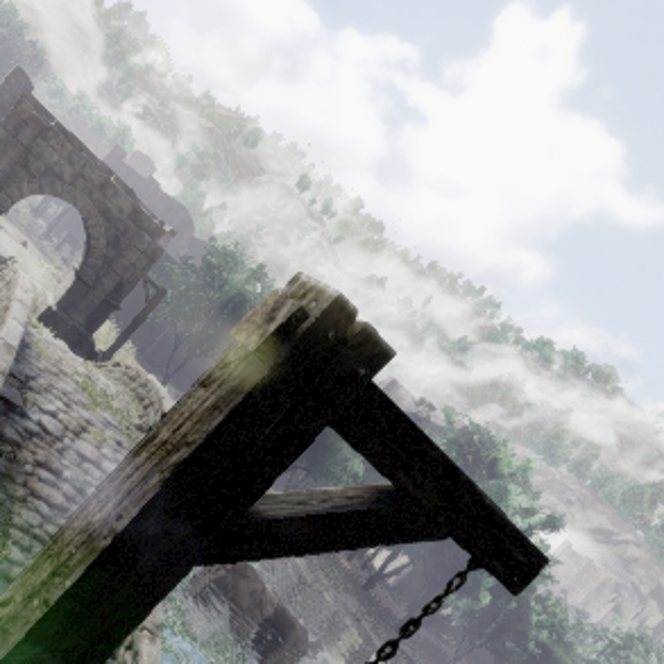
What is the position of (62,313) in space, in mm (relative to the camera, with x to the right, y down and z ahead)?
(-10635, -710, 27242)

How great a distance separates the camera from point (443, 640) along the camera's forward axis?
6112 centimetres

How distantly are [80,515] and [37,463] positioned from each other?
9556 mm

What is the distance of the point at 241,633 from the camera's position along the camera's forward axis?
21.9 m

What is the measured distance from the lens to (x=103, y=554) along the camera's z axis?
77.1 inches

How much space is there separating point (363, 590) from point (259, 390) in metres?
44.2

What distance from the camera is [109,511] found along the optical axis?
6.77 feet

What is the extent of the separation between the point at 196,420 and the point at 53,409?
35.4ft

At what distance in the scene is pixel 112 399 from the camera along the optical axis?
46.3 feet

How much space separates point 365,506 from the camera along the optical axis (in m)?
2.43

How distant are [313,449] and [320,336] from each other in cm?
3466

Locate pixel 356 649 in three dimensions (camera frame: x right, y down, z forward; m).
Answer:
(1.07, 15.14, 33.96)

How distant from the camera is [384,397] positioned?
2.28 metres

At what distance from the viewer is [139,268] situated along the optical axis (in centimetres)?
2820

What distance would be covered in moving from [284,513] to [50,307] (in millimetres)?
26922

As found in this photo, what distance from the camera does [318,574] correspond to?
121 feet

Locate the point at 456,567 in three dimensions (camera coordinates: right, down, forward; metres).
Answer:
(6.81, 13.69, 42.70)

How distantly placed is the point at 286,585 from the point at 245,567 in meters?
10.9
